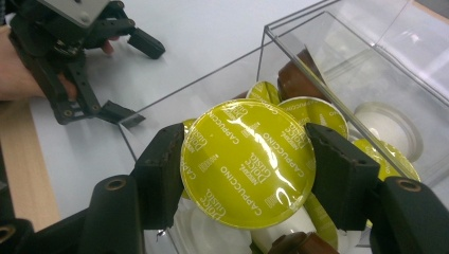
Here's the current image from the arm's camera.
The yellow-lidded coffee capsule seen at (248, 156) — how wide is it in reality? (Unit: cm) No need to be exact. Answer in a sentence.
Width-wise, the yellow-lidded coffee capsule seen at (248, 156) comes in at 5 cm.
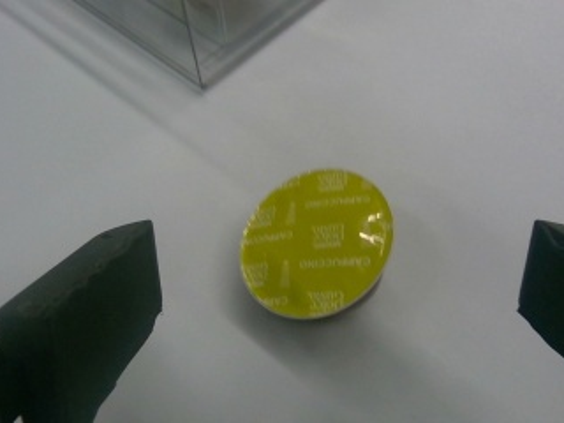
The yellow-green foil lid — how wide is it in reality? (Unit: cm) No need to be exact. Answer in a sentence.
Width-wise, the yellow-green foil lid comes in at 5 cm.
